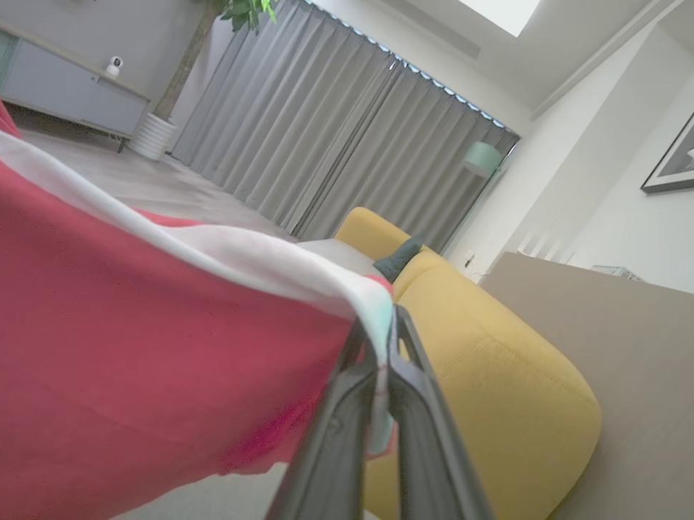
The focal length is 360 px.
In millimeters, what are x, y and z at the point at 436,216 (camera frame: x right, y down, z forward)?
(959, -467, 3796)

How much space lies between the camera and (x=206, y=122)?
4007 mm

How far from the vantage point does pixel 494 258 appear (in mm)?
1783

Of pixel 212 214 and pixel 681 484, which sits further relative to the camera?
pixel 212 214

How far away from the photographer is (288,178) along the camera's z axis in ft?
12.967

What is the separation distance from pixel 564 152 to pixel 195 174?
3528 millimetres

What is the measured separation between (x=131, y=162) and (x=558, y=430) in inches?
130.55

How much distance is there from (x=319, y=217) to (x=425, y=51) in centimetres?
195.3

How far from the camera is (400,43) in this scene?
361.4 centimetres

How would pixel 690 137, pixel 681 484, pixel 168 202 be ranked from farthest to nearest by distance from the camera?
pixel 168 202
pixel 690 137
pixel 681 484

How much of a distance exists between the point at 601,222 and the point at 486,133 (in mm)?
2403

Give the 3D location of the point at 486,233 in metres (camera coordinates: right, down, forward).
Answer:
(0.929, -0.176, 2.314)

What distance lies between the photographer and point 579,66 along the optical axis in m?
2.569

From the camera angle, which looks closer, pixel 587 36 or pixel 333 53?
pixel 587 36

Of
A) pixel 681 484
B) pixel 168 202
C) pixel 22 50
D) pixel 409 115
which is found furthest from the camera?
pixel 409 115

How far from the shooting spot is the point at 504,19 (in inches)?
103.46

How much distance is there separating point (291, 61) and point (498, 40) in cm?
201.6

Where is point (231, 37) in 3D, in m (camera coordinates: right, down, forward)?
(-1.140, -2.219, 3.795)

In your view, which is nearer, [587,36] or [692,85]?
[692,85]

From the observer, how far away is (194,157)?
407.3cm

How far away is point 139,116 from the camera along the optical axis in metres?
2.957

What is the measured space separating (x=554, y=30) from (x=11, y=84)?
3.335 metres

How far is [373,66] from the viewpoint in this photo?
373.7 centimetres
